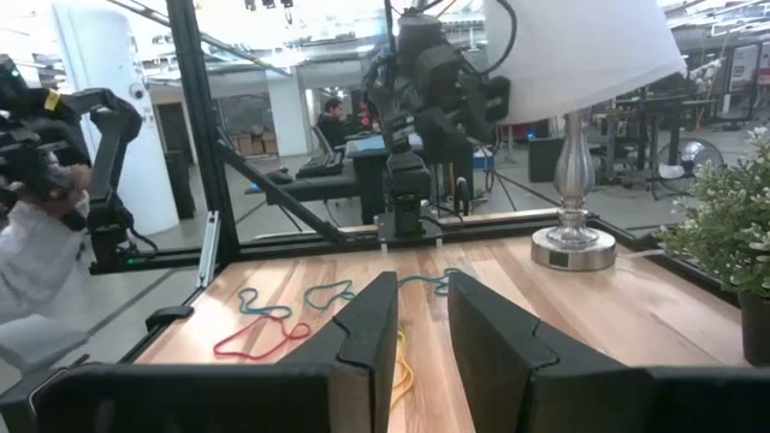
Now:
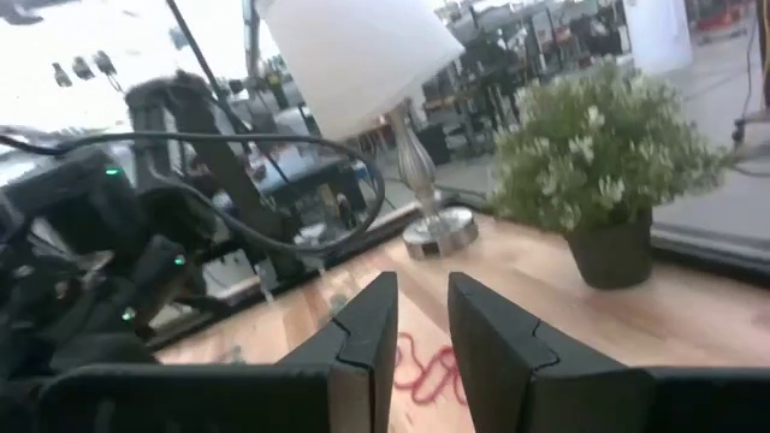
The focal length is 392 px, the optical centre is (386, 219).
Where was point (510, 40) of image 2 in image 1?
[696, 69]
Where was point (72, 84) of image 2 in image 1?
[256, 9]
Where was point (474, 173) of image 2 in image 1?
[600, 201]
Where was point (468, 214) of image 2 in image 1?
[610, 239]
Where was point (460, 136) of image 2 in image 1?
[595, 157]
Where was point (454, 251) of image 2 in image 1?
[582, 270]
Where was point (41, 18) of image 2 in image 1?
out of view
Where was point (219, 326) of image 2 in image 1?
[334, 257]
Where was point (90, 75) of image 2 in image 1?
[272, 4]
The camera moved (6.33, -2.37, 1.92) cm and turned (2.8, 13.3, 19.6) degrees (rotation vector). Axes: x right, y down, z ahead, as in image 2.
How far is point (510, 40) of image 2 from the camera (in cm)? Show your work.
In image 1: (696, 69)
Lens distortion: small
Without the rotation = (696, 69) rotated by (-2.8, -13.3, -19.6) degrees = (514, 39)
Disparity in x = 514 - 510 = 4 px, too small to triangulate
Depth: about 445.5 cm
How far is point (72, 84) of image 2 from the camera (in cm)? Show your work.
In image 1: (256, 9)
Lens distortion: small
Without the rotation = (256, 9) rotated by (-2.8, -13.3, -19.6) degrees = (80, 84)
Disparity in x = 80 - 72 = 8 px, too small to triangulate
Depth: about 356.9 cm
